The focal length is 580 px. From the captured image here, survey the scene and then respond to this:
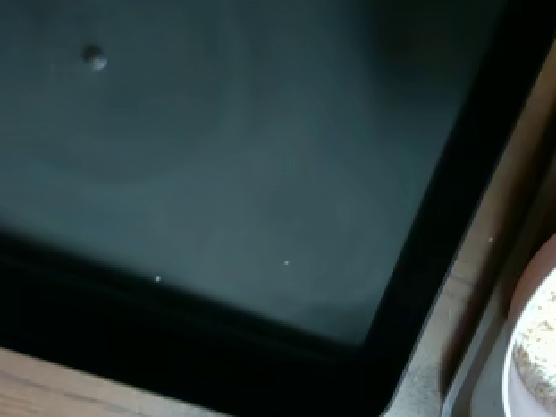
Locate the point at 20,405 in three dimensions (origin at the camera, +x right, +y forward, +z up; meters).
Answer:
(-0.108, 0.268, -0.085)

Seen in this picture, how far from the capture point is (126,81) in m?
0.221

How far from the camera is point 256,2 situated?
206 mm

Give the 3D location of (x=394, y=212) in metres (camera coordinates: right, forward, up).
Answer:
(0.044, 0.217, -0.001)

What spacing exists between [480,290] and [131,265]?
0.451ft

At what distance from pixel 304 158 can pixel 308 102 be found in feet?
0.065

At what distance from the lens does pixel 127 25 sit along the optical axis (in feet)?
0.707

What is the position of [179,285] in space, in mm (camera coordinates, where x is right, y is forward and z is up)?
(-37, 239, -31)

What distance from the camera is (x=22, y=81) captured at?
22.7cm

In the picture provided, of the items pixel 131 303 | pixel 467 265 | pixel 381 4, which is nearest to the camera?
pixel 381 4

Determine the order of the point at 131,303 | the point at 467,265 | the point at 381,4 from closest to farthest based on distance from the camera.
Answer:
the point at 381,4
the point at 467,265
the point at 131,303

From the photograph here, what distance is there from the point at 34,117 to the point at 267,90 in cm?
8.3

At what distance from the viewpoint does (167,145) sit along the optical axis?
0.736 ft

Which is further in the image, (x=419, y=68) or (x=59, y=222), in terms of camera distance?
(x=59, y=222)

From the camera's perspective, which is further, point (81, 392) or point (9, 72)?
point (81, 392)

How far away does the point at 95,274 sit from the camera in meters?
0.243

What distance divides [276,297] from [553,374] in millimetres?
116

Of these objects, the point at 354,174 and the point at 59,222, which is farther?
the point at 59,222

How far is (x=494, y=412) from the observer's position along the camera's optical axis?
23.4 cm

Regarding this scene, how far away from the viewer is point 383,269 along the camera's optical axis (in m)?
0.224

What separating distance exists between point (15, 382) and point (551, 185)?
23.3 cm

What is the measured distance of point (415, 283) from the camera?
0.693 ft
